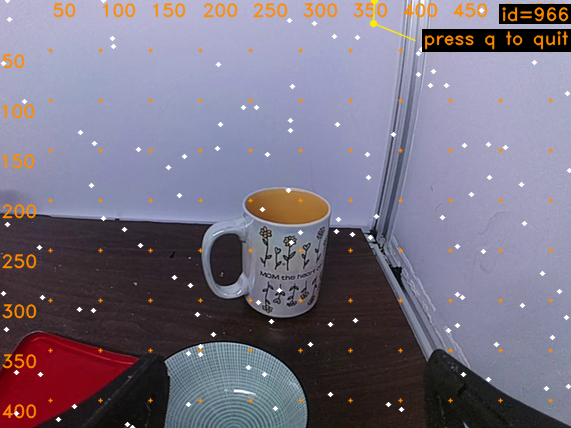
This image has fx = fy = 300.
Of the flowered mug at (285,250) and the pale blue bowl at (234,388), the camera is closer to the pale blue bowl.
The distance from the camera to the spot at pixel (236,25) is 39 cm.
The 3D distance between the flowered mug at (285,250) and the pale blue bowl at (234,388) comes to 13 cm.
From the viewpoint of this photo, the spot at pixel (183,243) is 44 cm away.
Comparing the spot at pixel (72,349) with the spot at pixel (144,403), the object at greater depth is the spot at pixel (72,349).
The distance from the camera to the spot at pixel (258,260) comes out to 29 cm.
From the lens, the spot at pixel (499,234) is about 26 cm away.
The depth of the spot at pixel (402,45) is 41 cm.
